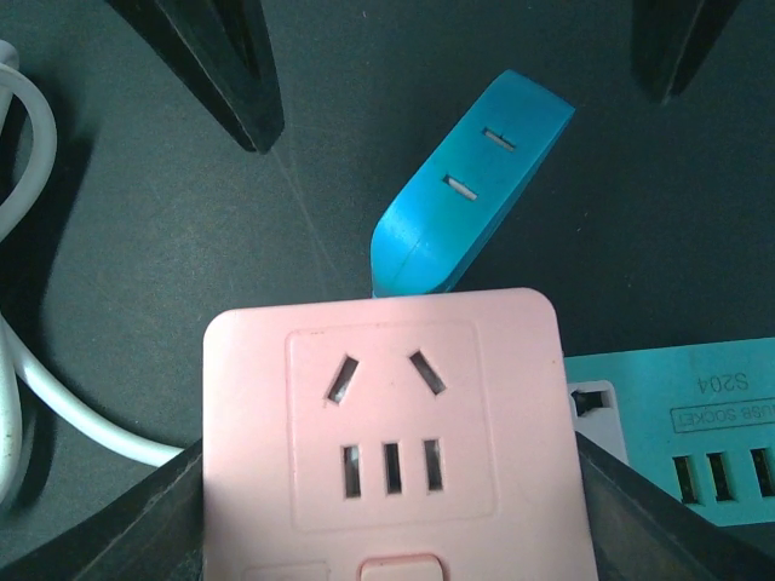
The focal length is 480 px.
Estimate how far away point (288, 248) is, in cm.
17.4
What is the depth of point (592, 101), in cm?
18.5
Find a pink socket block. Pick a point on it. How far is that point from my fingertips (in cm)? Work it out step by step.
Where the fingertips would meet: pixel (396, 457), depth ≈ 9.6 cm
Pink socket block: pixel (391, 441), depth ≈ 7.5 cm
Ahead = object depth - fingertip depth = 7.5 - 9.6 = -2.1 cm
Right of the fingertips ≈ -0.1 cm
Down from the fingertips ≈ -1.0 cm
Total distance = sqrt(ahead^2 + right^2 + down^2) = sqrt((-2.1)^2 + (-0.1)^2 + (-1.0)^2) = 2.3 cm
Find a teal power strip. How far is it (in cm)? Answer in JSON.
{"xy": [698, 402], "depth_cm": 13.3}
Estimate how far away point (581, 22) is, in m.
0.192
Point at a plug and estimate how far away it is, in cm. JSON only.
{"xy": [445, 214], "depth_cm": 8.7}
